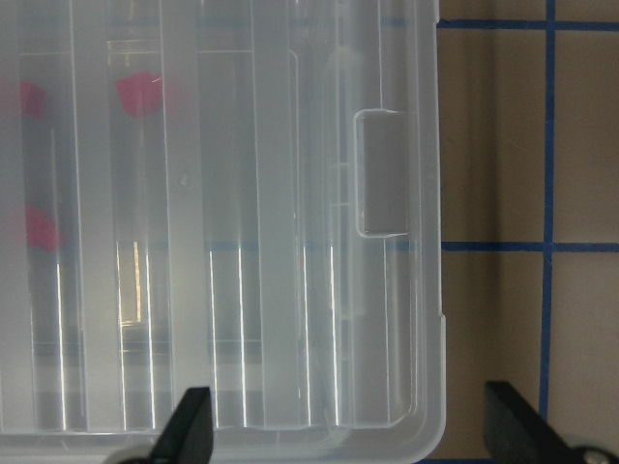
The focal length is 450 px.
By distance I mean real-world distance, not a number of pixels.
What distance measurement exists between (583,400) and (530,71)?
36.7 cm

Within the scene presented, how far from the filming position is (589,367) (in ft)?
1.626

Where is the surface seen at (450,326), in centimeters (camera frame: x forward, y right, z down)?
(49.2, 15.2, 10.3)

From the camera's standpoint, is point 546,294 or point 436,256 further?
point 546,294

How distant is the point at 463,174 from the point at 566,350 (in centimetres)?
22.5

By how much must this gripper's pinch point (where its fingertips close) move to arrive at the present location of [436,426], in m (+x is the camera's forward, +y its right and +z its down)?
(0.151, 0.075, 0.077)

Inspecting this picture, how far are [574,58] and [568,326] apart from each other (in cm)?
29.2

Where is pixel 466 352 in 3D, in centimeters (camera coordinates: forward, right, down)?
(49.3, 17.0, 13.2)

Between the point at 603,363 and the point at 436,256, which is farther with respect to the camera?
the point at 603,363

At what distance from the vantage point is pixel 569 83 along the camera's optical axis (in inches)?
19.10

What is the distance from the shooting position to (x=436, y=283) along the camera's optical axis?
0.991 ft

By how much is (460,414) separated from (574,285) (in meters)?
0.188

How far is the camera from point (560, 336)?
0.494m

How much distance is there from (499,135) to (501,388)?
408mm

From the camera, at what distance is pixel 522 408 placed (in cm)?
12.5

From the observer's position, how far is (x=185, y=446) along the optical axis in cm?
11.6

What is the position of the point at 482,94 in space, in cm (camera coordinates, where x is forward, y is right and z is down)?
(48.4, 18.4, -14.9)

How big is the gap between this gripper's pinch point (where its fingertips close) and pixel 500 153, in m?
0.405

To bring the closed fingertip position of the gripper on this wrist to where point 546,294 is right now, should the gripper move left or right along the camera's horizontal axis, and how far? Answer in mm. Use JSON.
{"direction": "right", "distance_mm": 246}

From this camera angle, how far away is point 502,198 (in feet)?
1.601

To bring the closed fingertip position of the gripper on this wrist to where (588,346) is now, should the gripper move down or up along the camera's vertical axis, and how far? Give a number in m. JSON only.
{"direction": "down", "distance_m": 0.069}

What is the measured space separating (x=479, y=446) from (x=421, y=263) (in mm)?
312

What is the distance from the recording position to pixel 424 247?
0.300 m

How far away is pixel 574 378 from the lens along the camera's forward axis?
49.6 cm

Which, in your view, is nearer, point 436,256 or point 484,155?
point 436,256
